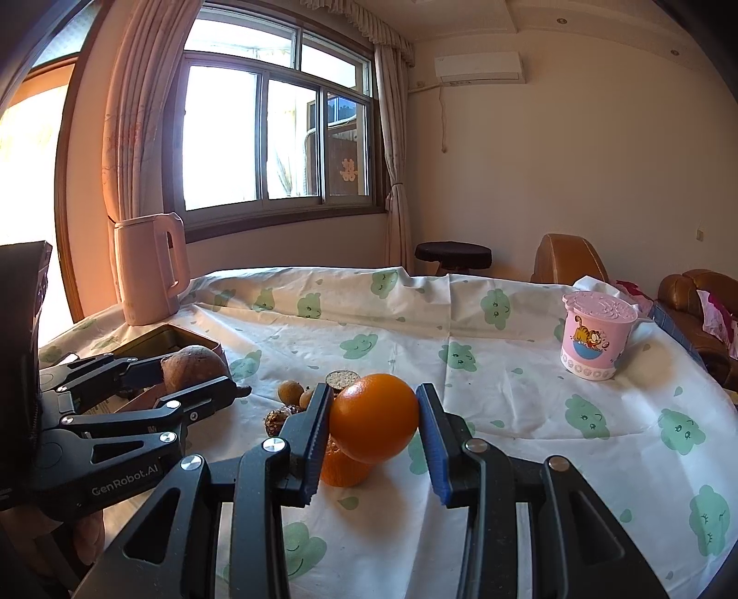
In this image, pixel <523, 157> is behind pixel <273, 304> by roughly 135.2 cm.
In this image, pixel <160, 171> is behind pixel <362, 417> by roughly 75.1 cm.
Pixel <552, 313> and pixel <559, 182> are 214.5 cm apart.
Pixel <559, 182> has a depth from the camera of 172.5 cm.
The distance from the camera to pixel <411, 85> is 202.3 cm.
